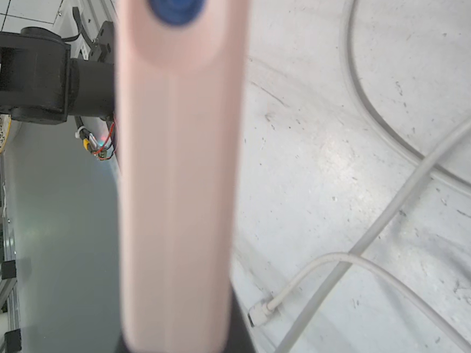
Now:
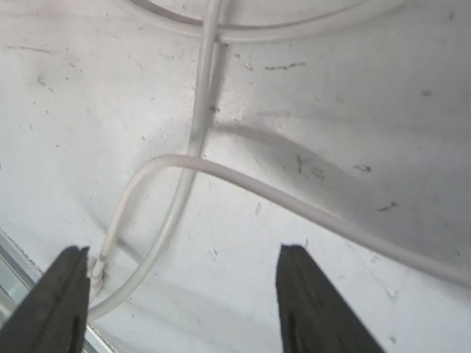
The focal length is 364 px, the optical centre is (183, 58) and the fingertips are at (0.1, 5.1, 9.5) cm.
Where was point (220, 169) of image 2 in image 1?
[388, 253]
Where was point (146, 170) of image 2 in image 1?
[328, 222]
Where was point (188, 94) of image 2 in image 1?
[386, 193]
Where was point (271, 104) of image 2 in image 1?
[451, 236]
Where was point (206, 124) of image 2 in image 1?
[391, 218]
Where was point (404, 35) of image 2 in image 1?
out of view
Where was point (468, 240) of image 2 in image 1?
out of view
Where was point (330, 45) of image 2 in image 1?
out of view
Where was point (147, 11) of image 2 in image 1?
[377, 122]
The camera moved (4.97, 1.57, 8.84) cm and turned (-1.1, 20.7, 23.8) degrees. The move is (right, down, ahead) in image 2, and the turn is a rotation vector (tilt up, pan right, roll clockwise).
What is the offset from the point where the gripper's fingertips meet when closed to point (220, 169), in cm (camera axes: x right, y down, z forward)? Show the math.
Same point in image 1: (388, 253)
Lens distortion: small, but non-square pixels can throw off triangulation
Estimated depth ≈ 13.6 cm
Right of the camera ≈ 1.4 cm
Down from the camera ≈ 3.9 cm
From the fingertips = (right, down, depth) − fingertips = (1.4, 3.9, 13.6) − (0.1, 5.1, 9.5) = (1.3, -1.2, 4.1) cm
Between the fingers? no
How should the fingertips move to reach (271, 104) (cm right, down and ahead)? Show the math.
Same point in image 1: (451, 236)
Lens distortion: small
Corrected for the turn = (451, 236) rotated by (1.1, -20.7, -23.8) degrees = (322, 120)
Shift in x = 322 − 271 = 51 px
Pixels from centre = 322 − 183 = 139 px
Depth = (focal length × move right − pixels from centre × move ahead) / shift = (364 × 4.97 − 139 × 8.84) / 51 = (1809.08 − 1228.76) / 51 = 580.32 / 51 = 11.4 cm
Right of the camera = (x − centre x) × depth / focal length = (271 − 183) × 11.4 / 364 = 2.8 cm
Down from the camera = (y − centre y) × depth / focal length = (104 − 58) × 11.4 / 364 = 1.4 cm
From the fingertips = (right, down, depth) − fingertips = (2.8, 1.4, 11.4) − (0.1, 5.1, 9.5) = (2.7, -3.7, 1.9) cm
Between the fingers? no
